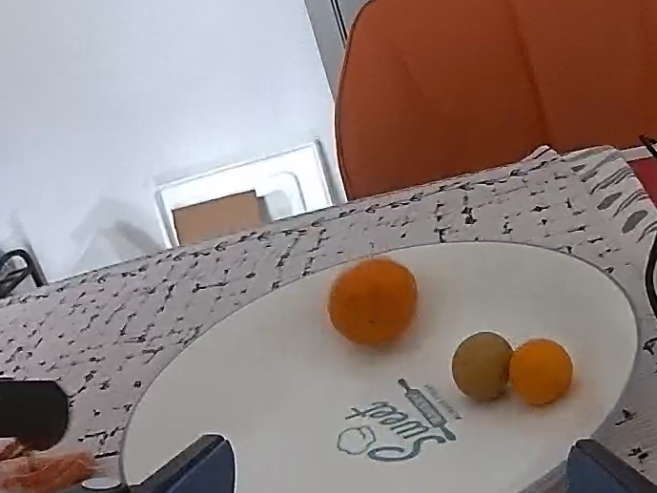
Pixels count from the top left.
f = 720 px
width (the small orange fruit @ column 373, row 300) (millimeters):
39
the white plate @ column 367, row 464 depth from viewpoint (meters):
0.254
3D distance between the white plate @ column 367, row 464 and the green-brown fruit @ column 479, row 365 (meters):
0.055
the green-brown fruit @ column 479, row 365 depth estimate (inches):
10.2
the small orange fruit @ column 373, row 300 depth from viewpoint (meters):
0.305
